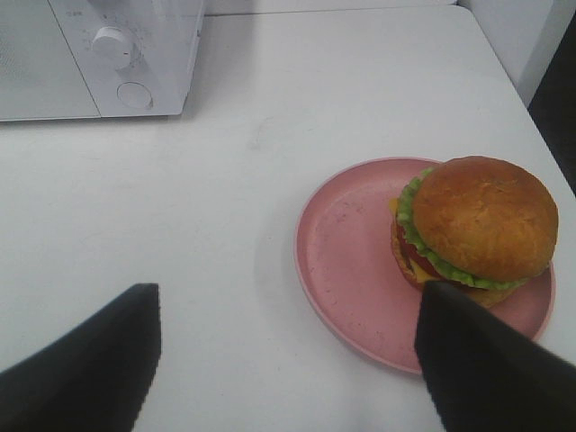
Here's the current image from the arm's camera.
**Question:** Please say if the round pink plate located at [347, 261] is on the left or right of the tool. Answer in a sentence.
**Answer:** In this image, the round pink plate located at [347, 261] sits on the gripper's right.

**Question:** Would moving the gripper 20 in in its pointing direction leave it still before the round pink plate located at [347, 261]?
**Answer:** No

